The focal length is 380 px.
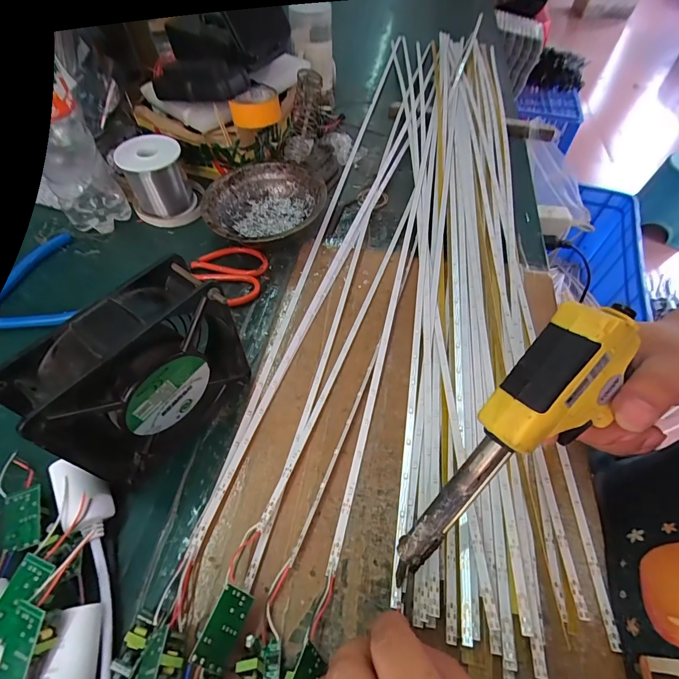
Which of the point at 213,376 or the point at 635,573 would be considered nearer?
the point at 635,573

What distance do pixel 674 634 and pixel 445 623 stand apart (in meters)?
0.109

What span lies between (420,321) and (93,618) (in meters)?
0.302

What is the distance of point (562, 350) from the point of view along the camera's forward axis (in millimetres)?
189

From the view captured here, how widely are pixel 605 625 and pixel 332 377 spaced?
23.0 cm

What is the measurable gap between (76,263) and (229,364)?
0.768ft

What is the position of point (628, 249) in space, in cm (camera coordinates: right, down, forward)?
(88.8, -27.6, 116.5)

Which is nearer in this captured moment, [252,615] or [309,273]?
[252,615]

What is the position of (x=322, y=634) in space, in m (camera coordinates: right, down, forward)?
(-0.010, 0.170, 0.219)

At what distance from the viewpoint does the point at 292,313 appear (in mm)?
353

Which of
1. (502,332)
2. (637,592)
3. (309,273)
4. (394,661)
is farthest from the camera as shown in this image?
(309,273)

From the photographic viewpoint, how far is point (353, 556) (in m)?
0.242

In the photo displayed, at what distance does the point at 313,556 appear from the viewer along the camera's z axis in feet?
0.791

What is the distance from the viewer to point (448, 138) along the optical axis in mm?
511

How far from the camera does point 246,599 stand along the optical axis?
0.696ft

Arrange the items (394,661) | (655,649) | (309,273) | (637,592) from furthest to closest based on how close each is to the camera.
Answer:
(309,273) > (637,592) > (655,649) > (394,661)

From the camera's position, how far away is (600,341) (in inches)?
7.13

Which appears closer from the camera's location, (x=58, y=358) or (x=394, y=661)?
(x=394, y=661)

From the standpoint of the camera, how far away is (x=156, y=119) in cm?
43.7

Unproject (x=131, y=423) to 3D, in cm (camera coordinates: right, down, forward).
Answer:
(-12.3, 5.0, 22.6)

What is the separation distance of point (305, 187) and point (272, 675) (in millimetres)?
414

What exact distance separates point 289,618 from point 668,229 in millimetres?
2053

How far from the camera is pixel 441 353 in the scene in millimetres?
324
